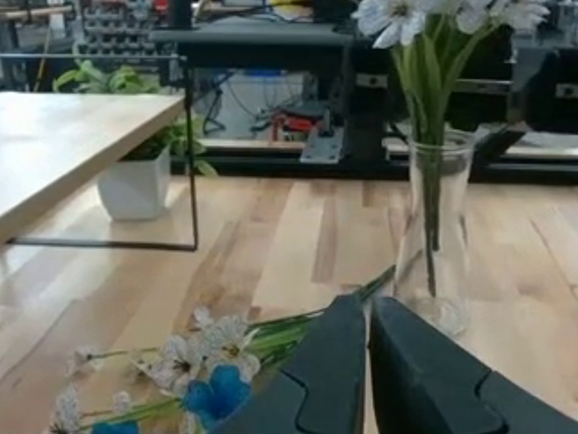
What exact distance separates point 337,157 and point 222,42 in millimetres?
470

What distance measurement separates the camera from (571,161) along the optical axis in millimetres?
856

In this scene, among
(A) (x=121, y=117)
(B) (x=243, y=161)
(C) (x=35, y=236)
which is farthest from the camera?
(B) (x=243, y=161)

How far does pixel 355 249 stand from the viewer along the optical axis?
580mm

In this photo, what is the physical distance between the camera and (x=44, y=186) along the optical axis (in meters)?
0.319

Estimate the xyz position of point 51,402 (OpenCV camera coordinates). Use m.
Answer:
(-0.149, 0.116, 0.369)

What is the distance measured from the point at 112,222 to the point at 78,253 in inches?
3.16

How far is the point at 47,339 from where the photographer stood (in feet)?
1.420

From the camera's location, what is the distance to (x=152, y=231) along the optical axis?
2.047 feet

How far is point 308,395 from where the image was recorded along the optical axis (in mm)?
67

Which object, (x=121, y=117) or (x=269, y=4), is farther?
(x=269, y=4)

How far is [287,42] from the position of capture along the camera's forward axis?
44.02 inches

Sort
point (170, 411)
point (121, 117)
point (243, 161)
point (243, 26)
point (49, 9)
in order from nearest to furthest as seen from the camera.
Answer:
point (170, 411), point (121, 117), point (243, 161), point (243, 26), point (49, 9)

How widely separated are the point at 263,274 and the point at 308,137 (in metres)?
0.400

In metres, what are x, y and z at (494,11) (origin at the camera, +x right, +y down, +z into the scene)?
(0.116, -0.116, 0.323)

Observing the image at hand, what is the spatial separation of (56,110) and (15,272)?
0.156 metres

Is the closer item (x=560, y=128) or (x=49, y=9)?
(x=560, y=128)

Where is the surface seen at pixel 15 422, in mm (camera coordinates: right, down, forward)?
(-163, 123, 353)

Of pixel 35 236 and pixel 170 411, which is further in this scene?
pixel 35 236

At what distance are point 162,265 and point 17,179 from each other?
23.4cm

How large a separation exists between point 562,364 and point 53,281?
0.425m

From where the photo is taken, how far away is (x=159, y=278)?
52.7 centimetres

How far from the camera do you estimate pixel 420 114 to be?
14.86 inches
